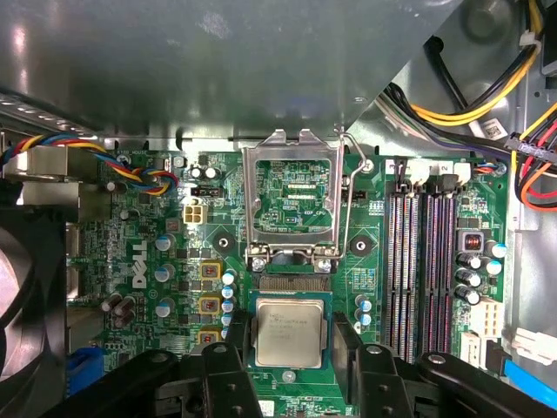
quick check: the black socket at 290,282 or the fan at 25,288 closer to cam? The fan
From this vantage point, how far off is the cpu at 290,331? Approx. 15.7 centimetres
Depth to point 530,131, please. Approx. 15.4 centimetres
What distance separates the cpu at 290,331 from point 530,131? Approx. 14.1 centimetres
